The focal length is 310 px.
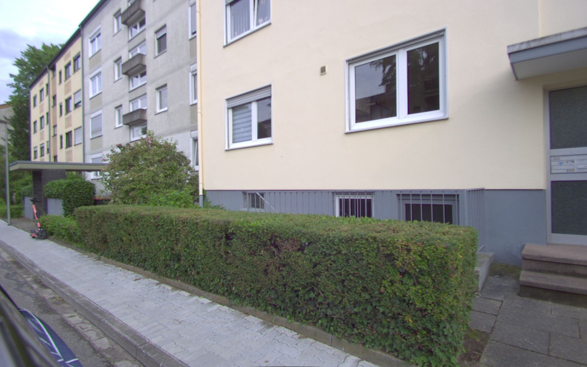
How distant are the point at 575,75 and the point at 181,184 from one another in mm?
9097

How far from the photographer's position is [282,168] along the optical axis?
6893mm

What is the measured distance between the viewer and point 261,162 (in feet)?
24.0

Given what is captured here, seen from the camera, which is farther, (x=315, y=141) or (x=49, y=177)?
(x=49, y=177)

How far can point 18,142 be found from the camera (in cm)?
3815

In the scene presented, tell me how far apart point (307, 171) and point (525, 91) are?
3751 millimetres

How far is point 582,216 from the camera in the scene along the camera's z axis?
392 cm

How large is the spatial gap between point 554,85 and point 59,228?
11.2m

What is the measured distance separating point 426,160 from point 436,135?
40cm

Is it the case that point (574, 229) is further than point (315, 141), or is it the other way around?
point (315, 141)

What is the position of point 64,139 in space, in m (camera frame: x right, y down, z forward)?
(-19.02, -3.57, 25.79)

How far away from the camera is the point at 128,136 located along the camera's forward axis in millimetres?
17204

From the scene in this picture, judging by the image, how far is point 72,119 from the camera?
78.9ft

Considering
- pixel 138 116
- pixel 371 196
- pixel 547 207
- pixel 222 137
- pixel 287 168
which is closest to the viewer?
pixel 547 207

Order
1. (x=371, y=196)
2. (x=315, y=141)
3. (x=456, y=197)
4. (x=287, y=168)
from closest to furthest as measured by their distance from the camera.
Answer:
(x=456, y=197) < (x=371, y=196) < (x=315, y=141) < (x=287, y=168)

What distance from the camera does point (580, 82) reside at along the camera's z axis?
387 centimetres

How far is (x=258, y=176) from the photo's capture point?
24.2 ft

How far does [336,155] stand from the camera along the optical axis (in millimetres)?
5963

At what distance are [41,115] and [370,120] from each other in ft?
123

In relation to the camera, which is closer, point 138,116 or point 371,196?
point 371,196

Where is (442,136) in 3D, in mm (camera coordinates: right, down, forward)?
(2385, -697, 4727)

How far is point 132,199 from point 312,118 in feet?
18.7

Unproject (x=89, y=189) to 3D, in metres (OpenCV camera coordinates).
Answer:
(-7.21, 0.23, 11.02)
